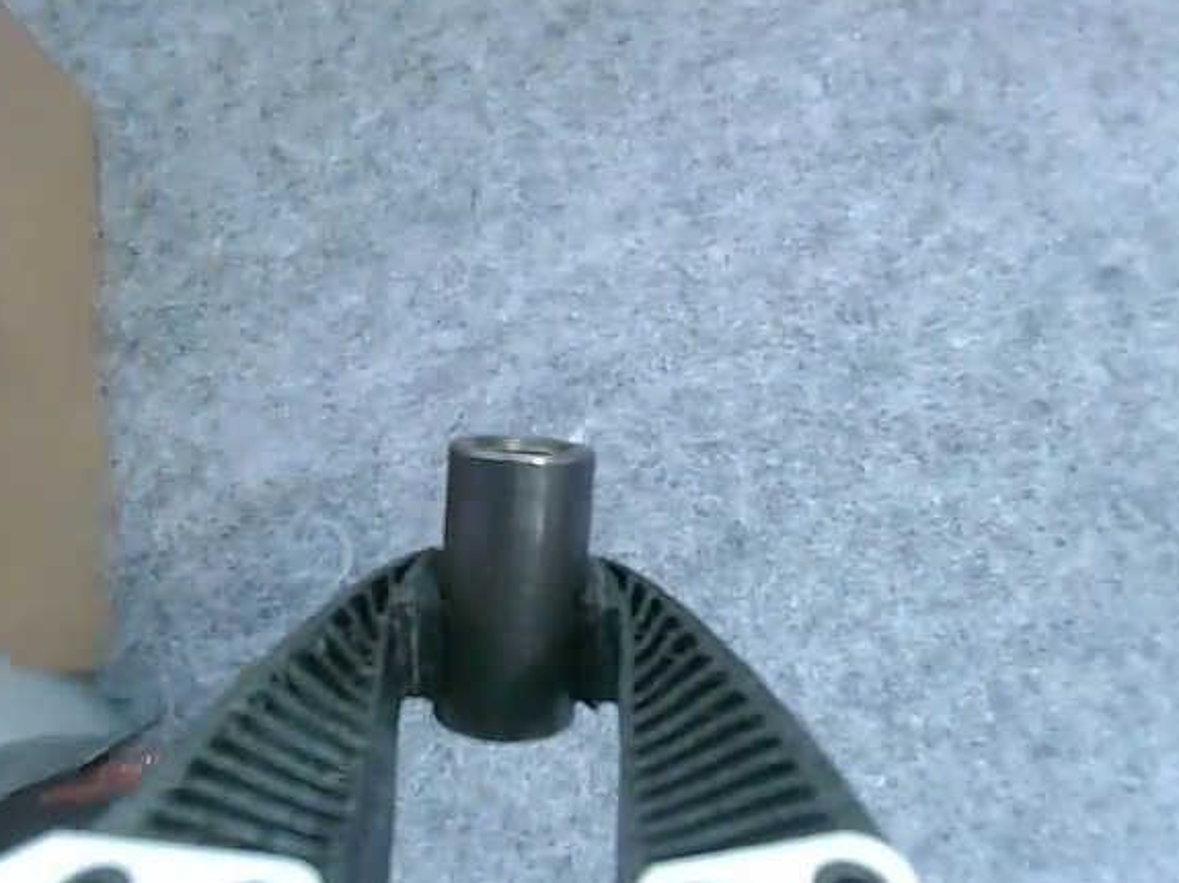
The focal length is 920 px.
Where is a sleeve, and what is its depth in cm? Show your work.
Position in the image: (516, 526)
Edges: (441, 584), (581, 594)
Size in pixels = √((581 - 441)² + (594 - 584)²) = 140 px
True size ≈ 1.7 cm
Depth = focal length · true size / size in pixels = 920 · 1.7 / 140 = 11.2 cm
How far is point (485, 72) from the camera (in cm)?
23.9
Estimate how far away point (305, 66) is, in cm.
24.5
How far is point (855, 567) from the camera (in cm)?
19.1
